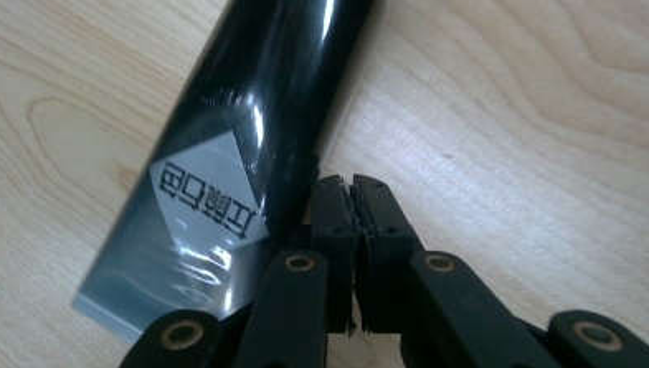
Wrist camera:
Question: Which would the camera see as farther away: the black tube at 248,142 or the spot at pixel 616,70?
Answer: the spot at pixel 616,70

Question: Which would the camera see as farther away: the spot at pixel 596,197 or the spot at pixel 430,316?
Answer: the spot at pixel 596,197

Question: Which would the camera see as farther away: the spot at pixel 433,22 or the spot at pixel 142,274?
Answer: the spot at pixel 433,22

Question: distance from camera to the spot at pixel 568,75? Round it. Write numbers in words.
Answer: twelve centimetres

